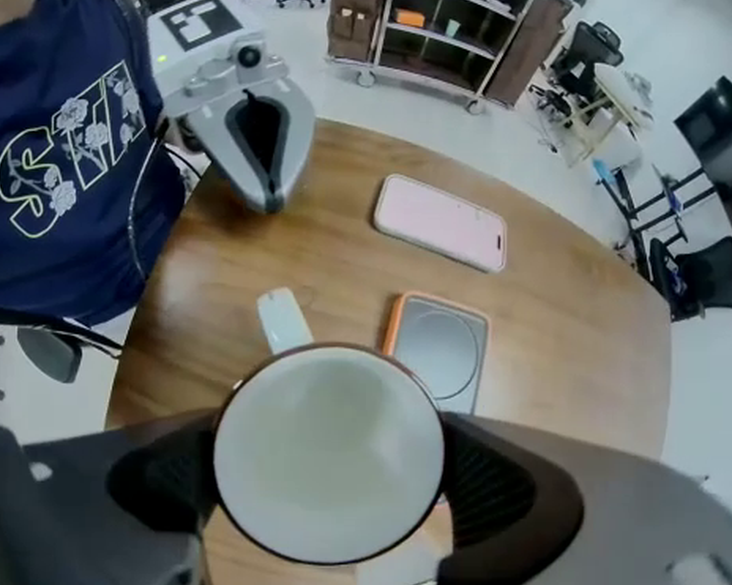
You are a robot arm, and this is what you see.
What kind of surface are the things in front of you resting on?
They are resting on a brown wooden tabletop with a curved edge.
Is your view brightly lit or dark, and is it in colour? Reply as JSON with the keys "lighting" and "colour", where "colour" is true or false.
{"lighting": "bright", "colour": true}
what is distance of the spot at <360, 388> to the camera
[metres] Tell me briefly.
Roughly 0.07 m.
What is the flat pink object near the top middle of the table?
It looks like a phone in a pink case, lying face down or face up on the table.
